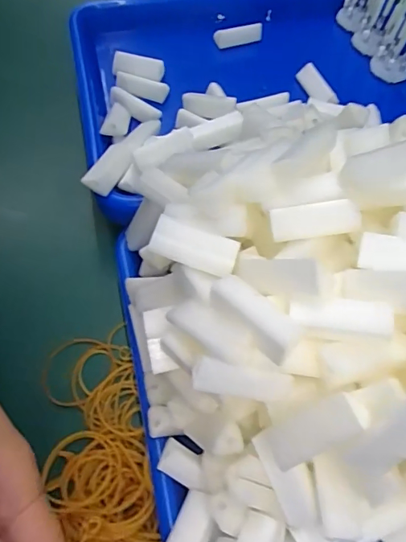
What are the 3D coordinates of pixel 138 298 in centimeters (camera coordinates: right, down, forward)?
(-3.9, 1.5, 27.5)

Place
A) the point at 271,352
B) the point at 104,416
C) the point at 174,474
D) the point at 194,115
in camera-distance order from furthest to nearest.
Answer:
the point at 194,115
the point at 104,416
the point at 174,474
the point at 271,352

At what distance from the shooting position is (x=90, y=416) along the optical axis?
0.303m

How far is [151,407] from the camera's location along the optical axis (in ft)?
0.890

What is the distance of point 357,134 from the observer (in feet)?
0.821

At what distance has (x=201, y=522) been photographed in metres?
0.255

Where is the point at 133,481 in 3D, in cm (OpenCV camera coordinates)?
(-4.2, 12.4, 28.3)

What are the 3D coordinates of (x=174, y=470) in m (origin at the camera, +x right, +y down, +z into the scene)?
(-0.016, 0.109, 0.262)

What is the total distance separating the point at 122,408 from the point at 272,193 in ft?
0.569

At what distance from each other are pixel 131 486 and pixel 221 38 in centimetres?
39.5

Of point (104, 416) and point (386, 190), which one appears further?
point (104, 416)

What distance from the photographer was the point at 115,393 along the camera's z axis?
1.011ft

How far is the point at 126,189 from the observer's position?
0.321 meters

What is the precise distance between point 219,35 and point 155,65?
0.083 meters

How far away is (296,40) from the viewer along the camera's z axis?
473 mm

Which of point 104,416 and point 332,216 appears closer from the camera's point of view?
point 332,216

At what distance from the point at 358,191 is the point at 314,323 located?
72 mm

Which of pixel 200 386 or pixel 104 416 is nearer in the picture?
pixel 200 386

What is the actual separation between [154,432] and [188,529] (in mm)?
51

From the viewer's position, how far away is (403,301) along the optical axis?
21.2 cm

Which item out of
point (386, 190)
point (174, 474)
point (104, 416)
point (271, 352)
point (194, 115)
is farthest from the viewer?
point (194, 115)

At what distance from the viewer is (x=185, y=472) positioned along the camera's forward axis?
261 mm

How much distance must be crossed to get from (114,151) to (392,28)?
304 millimetres
